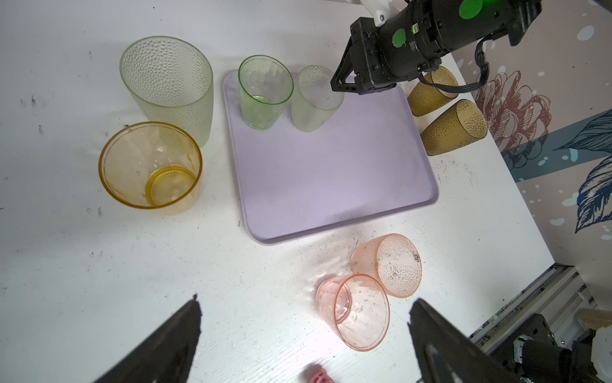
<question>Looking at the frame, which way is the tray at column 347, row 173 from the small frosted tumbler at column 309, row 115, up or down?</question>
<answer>down</answer>
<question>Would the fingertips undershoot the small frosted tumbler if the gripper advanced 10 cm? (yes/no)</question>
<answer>Yes.</answer>
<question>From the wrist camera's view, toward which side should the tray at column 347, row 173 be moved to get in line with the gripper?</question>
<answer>left</answer>
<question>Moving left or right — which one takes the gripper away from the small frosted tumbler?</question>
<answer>left</answer>
